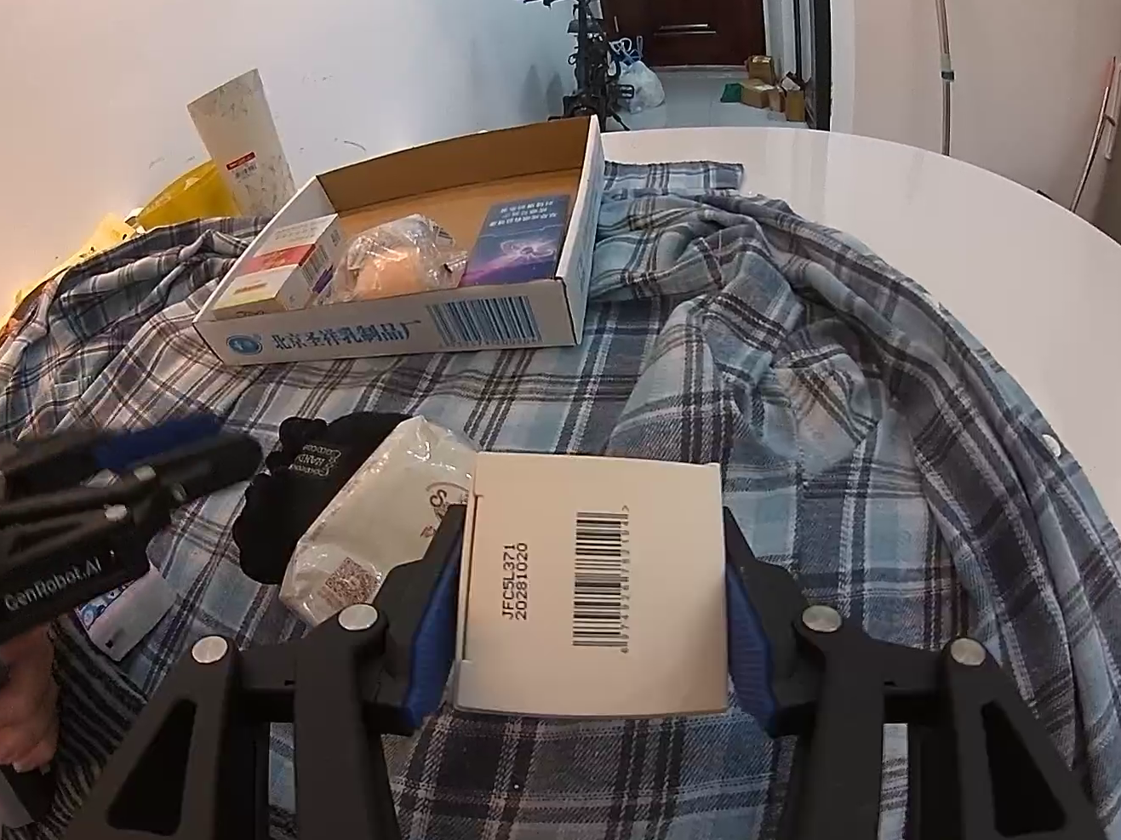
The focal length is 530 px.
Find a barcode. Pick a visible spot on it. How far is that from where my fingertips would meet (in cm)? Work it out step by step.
Where the fingertips would meet: pixel (587, 527), depth ≈ 12.9 cm
Barcode: pixel (594, 581), depth ≈ 9.1 cm
Forward = object depth - fingertip depth = 9.1 - 12.9 = -3.8 cm
Right of the fingertips ≈ 0.1 cm
Down from the fingertips ≈ 0.0 cm
Total distance = sqrt(forward^2 + right^2 + down^2) = sqrt((-3.8)^2 + 0.1^2 + 0.0^2) = 3.8 cm
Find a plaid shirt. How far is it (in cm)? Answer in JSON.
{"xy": [798, 411], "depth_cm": 18.1}
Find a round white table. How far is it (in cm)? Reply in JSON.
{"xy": [1011, 258], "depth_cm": 25.0}
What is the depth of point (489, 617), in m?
0.087
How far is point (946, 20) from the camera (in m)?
0.837
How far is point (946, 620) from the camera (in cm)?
12.3
